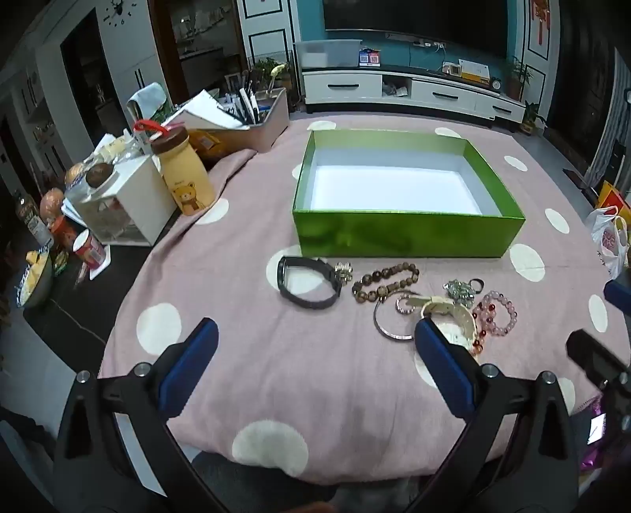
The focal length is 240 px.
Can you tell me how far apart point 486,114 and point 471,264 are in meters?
2.14

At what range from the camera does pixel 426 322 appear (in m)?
0.10

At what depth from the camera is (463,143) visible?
1.101 feet

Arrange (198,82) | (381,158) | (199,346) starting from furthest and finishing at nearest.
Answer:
(198,82) > (381,158) > (199,346)

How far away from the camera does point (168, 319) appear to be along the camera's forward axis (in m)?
0.25

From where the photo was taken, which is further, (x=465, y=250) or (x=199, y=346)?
(x=465, y=250)

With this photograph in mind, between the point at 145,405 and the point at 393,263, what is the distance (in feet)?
0.89

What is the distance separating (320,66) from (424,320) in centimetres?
194.0

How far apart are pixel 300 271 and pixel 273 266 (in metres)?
0.03

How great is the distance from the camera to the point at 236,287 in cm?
27.2

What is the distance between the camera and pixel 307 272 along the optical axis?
10.92 inches

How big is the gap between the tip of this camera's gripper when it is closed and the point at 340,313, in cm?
11.8

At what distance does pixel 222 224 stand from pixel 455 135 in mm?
584

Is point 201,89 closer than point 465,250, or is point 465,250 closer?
point 465,250

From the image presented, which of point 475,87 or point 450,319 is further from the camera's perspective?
point 475,87

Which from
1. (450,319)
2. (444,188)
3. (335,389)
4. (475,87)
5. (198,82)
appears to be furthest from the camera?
(198,82)

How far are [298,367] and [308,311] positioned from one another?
0.199 feet

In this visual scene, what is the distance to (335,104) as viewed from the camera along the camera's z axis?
5.537ft

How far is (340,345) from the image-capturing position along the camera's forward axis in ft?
0.72

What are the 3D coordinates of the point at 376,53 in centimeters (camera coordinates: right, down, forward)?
(47.1, -151.7, 137.3)

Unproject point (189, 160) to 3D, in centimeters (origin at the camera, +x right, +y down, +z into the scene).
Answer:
(-19.1, -13.7, 31.5)

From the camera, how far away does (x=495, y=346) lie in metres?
0.19

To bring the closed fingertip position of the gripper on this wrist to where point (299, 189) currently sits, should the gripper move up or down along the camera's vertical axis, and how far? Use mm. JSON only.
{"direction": "up", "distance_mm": 103}

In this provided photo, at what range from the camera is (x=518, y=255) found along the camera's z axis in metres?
0.26

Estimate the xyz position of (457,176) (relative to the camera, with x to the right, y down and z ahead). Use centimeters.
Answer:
(26.0, -13.6, 37.6)

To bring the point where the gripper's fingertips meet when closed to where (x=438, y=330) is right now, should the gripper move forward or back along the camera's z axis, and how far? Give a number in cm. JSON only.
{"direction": "back", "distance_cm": 3.6}

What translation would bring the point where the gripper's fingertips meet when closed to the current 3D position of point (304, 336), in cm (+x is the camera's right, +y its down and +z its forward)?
(-1.0, 5.0, 9.8)
